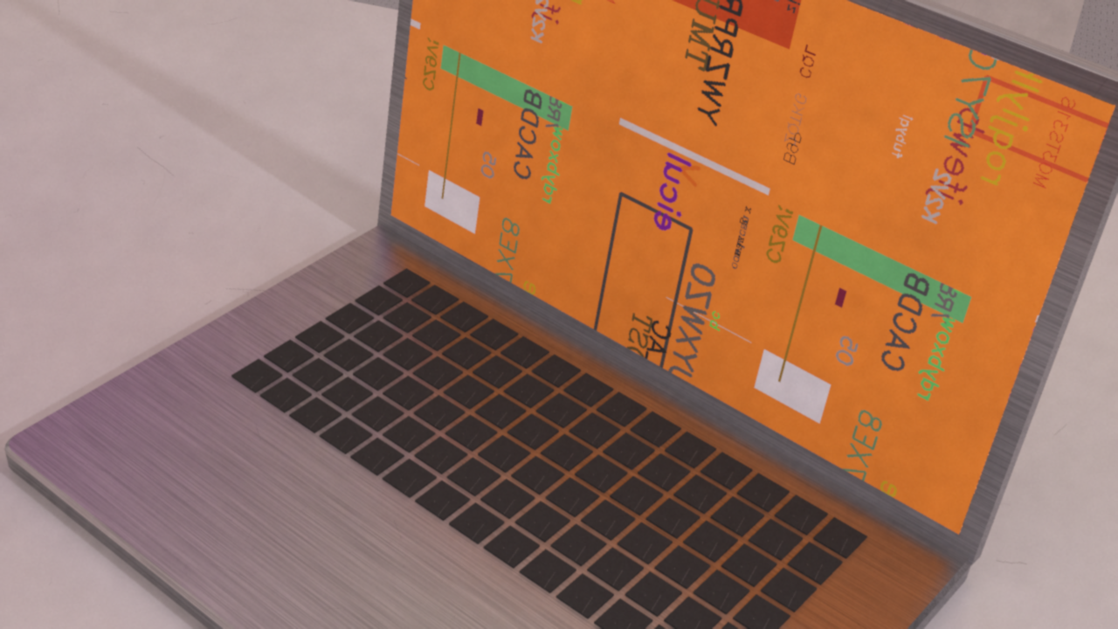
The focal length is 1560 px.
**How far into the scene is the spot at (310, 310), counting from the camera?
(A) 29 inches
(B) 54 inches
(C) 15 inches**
(A)

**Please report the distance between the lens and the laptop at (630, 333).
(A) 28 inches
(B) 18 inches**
(A)

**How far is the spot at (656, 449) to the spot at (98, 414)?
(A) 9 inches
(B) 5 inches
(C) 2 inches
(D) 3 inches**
(A)

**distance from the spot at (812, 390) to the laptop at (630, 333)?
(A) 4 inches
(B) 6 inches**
(A)

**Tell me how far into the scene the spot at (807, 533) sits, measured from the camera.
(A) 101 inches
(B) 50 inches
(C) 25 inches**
(C)

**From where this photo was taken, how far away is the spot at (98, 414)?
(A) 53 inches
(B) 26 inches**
(B)

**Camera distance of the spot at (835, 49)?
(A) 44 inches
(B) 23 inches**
(B)

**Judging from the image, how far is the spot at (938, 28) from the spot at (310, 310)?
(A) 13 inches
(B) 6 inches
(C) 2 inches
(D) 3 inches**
(A)

